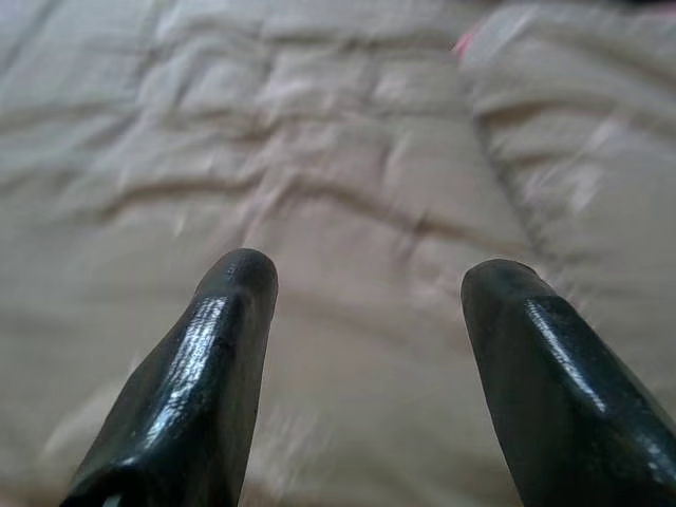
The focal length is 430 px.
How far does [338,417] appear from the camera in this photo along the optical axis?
0.273m

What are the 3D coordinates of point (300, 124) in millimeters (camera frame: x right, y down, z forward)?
(-46, -145, 474)

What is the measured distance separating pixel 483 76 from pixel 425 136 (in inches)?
3.52

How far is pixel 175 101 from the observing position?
1.538 feet

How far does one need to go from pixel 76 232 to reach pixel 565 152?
39.6 cm

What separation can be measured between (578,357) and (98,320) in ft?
1.055

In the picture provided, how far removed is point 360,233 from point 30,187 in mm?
292

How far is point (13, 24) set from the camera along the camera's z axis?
52.1 centimetres

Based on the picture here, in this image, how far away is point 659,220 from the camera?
10.32 inches

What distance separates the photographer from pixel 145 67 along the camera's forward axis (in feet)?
1.650

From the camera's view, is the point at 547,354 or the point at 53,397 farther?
the point at 53,397

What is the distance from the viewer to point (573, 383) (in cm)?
6.0

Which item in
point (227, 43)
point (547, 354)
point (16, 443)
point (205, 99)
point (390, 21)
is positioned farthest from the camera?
point (390, 21)

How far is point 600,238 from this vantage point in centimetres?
27.1

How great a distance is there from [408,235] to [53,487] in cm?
30.8

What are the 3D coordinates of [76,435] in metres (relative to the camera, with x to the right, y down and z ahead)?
(-0.160, 0.109, 0.255)

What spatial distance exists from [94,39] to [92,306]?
1.297 ft

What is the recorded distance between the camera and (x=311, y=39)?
591 millimetres

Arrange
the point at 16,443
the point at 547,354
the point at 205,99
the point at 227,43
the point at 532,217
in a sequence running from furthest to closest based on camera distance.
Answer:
1. the point at 227,43
2. the point at 205,99
3. the point at 532,217
4. the point at 16,443
5. the point at 547,354

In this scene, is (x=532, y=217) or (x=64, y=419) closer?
(x=64, y=419)

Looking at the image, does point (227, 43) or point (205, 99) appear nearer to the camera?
point (205, 99)

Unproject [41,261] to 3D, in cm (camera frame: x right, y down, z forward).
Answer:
(-23.3, 0.5, 32.9)

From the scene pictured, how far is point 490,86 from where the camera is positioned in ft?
1.394
